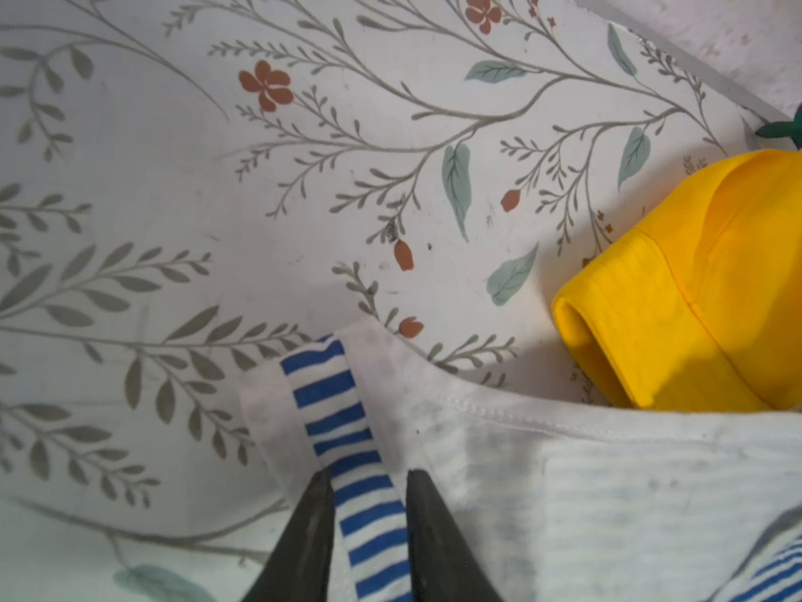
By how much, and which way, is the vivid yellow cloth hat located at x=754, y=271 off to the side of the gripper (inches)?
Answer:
Right by 6.1 in
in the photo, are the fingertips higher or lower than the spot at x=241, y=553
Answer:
Higher
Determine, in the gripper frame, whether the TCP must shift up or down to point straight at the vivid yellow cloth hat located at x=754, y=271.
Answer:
Up
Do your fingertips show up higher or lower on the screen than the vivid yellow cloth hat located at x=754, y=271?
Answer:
Lower
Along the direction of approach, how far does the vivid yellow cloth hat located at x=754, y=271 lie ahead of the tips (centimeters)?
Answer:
About 6.2 cm
